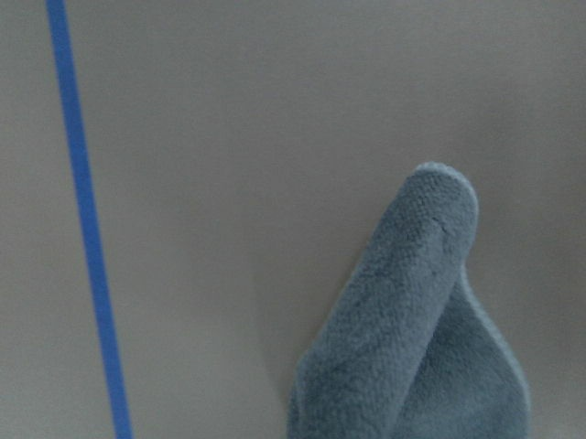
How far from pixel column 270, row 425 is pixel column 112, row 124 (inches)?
7.0 inches

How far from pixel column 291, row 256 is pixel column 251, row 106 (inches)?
3.0 inches

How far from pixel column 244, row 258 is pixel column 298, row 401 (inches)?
3.2 inches

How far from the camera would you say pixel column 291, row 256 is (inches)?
8.4 inches

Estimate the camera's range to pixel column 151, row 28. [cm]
20.6 centimetres

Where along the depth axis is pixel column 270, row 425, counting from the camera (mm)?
225 millimetres

